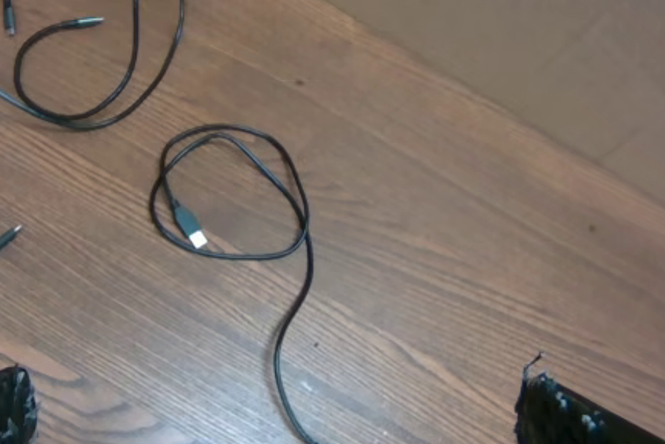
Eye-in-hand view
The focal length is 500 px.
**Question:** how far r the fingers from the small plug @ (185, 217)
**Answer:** 37 centimetres.

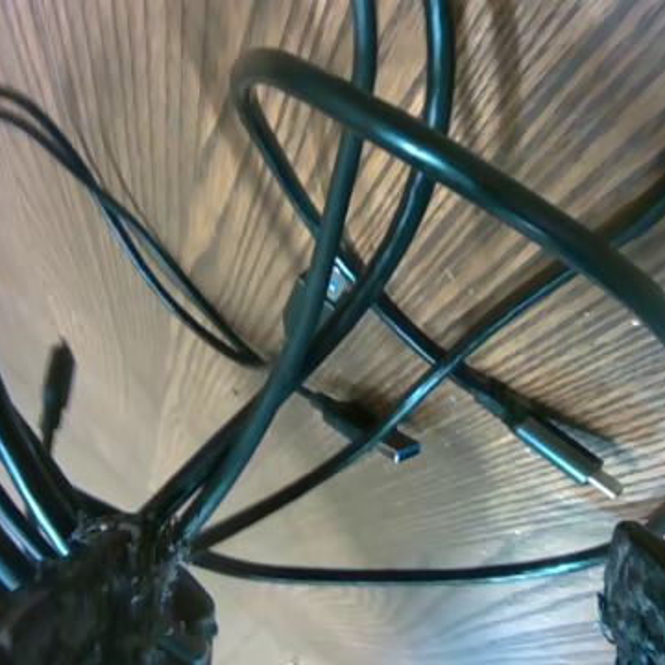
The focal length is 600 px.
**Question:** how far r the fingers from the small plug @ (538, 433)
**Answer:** 7 centimetres.

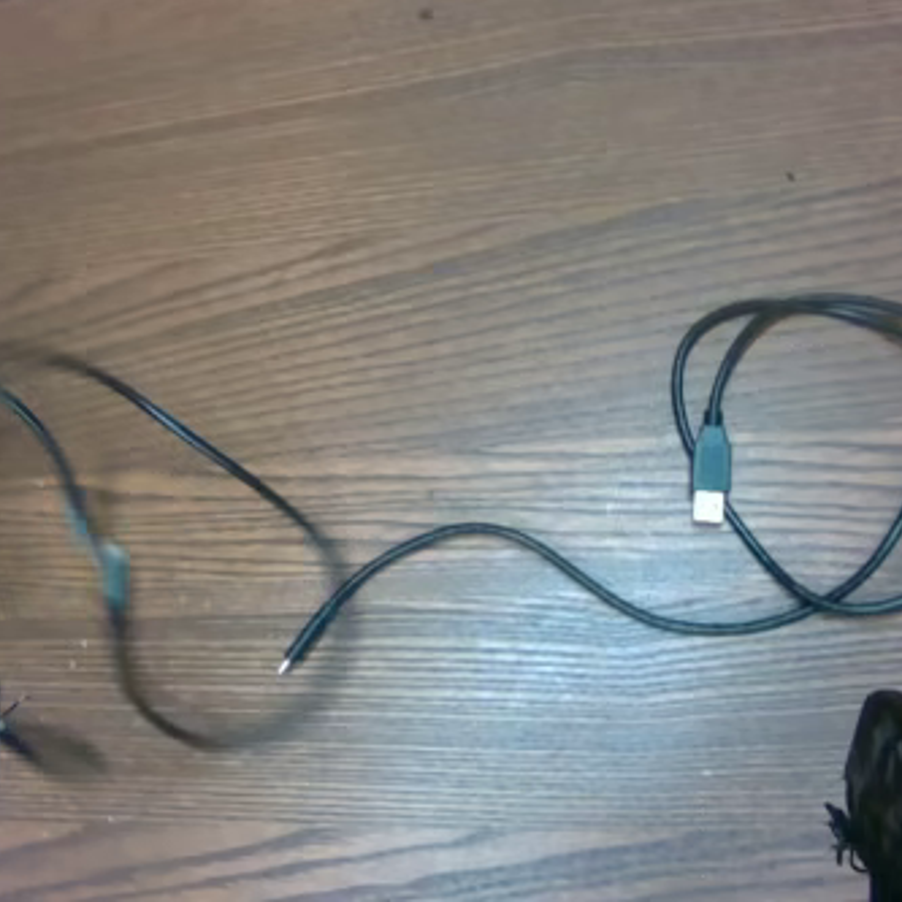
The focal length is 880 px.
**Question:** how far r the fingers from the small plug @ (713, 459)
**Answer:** 31 centimetres.

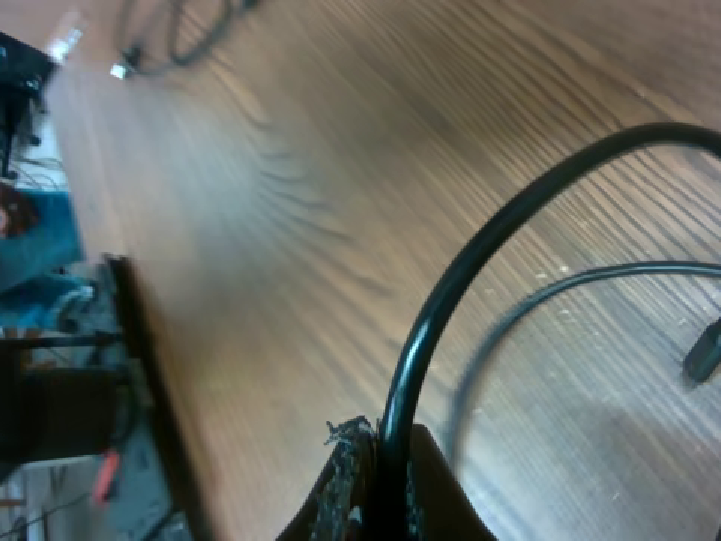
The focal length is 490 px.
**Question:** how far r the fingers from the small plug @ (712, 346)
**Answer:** 15 centimetres.

